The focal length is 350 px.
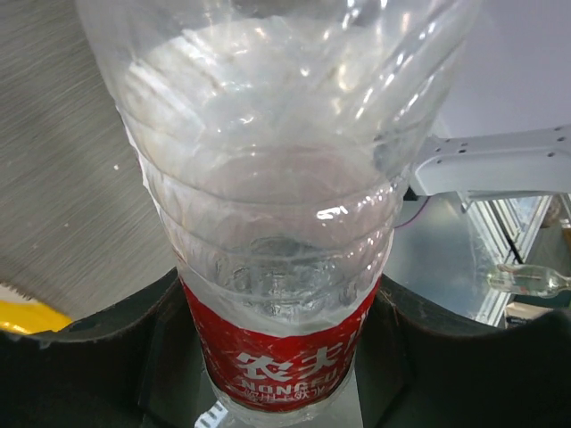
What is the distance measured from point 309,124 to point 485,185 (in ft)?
1.312

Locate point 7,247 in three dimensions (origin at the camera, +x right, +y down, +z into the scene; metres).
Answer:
(-0.271, 0.031, 0.336)

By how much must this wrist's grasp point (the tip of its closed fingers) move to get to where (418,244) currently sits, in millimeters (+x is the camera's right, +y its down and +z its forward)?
(263, 38, 537)

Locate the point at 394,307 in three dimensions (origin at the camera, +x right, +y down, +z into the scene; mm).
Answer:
(27, 23, 87)

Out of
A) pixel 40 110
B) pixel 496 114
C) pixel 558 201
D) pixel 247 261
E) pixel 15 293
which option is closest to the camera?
pixel 247 261

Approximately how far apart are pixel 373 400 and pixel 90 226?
0.367 metres

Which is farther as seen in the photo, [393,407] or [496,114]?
[496,114]

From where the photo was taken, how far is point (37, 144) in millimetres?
354

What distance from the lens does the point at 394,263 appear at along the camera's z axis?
0.642m

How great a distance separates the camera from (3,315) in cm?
28.8

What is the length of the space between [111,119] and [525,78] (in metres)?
0.659

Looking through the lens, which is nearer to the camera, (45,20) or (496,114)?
(45,20)

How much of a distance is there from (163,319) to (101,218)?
13.58 inches

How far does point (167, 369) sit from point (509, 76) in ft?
2.411

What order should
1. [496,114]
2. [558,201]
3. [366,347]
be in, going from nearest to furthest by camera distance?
1. [366,347]
2. [496,114]
3. [558,201]

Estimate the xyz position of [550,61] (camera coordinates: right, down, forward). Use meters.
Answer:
(0.430, -0.251, 0.564)

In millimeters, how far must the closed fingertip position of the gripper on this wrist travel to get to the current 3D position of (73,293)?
314

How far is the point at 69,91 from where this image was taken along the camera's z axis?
372 millimetres

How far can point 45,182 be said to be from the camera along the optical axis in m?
0.356

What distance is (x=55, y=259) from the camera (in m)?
0.357

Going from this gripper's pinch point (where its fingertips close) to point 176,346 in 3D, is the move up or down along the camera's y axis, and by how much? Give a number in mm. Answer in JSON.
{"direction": "down", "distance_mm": 17}

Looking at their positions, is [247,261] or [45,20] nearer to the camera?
[247,261]

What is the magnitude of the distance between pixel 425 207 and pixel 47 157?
0.631 metres

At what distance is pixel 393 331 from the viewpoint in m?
0.082

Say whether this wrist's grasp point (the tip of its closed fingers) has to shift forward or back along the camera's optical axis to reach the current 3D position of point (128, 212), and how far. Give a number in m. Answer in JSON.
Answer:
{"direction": "forward", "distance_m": 0.249}

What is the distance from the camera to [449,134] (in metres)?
0.760

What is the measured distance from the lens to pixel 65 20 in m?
0.373
